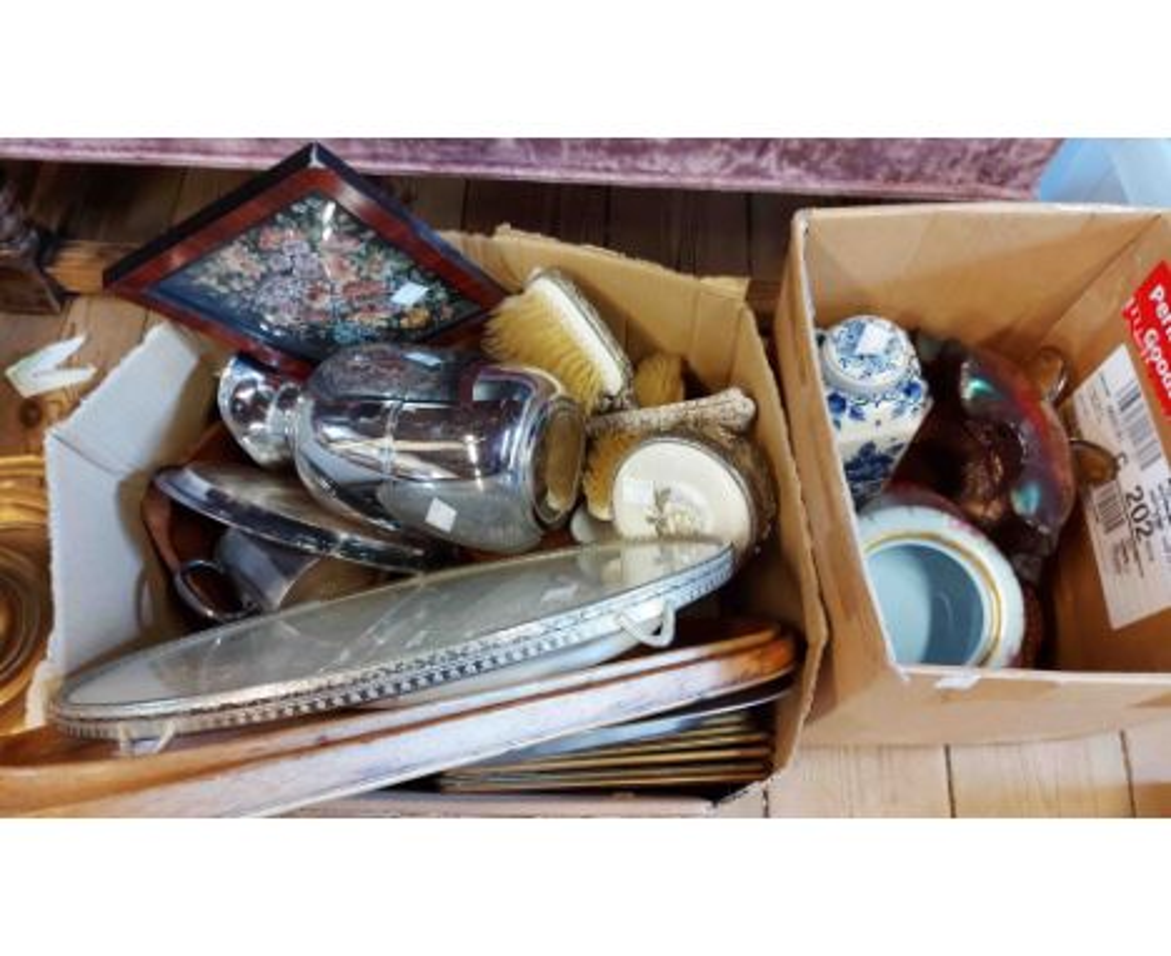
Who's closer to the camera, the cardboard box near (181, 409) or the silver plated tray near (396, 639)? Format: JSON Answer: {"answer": "silver plated tray"}
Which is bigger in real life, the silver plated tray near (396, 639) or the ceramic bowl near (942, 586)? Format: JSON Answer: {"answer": "silver plated tray"}
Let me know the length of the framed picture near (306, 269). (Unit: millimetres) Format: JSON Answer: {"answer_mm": 267}
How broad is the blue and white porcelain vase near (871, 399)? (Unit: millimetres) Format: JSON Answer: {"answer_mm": 67}
